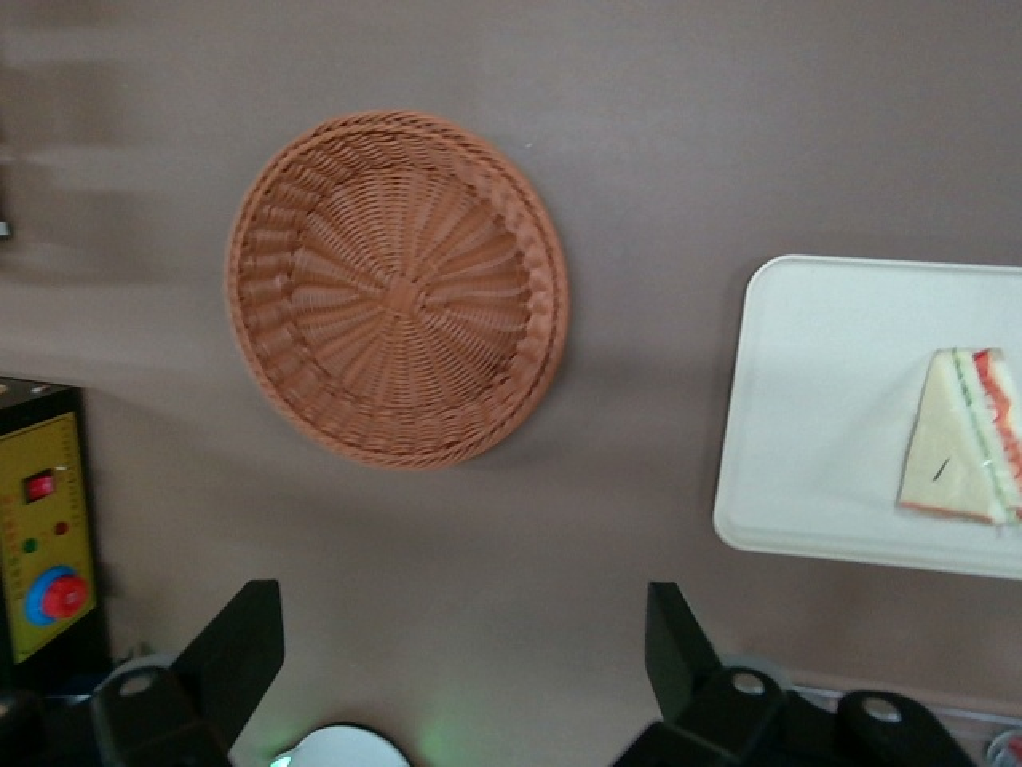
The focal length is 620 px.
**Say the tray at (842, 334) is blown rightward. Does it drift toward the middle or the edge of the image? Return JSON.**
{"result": "the edge"}

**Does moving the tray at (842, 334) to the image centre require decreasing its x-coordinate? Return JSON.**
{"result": "yes"}

